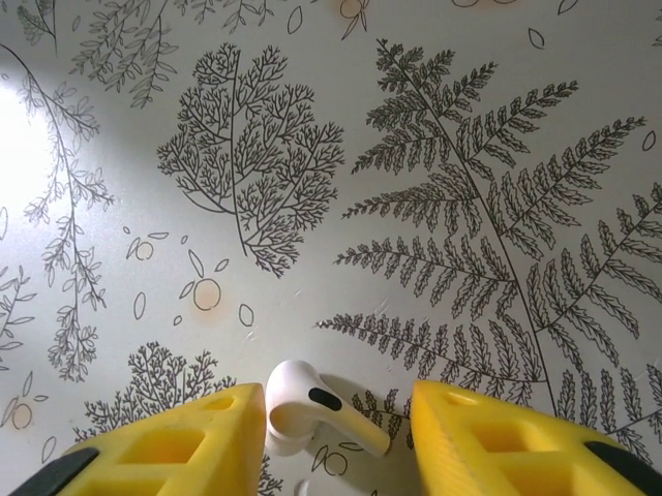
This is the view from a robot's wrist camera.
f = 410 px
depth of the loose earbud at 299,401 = 97 mm.
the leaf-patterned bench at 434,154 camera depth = 109 mm.
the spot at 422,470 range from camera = 85 mm.
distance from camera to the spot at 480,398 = 80 mm.
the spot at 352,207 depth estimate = 112 mm.
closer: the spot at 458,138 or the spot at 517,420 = The spot at 517,420.
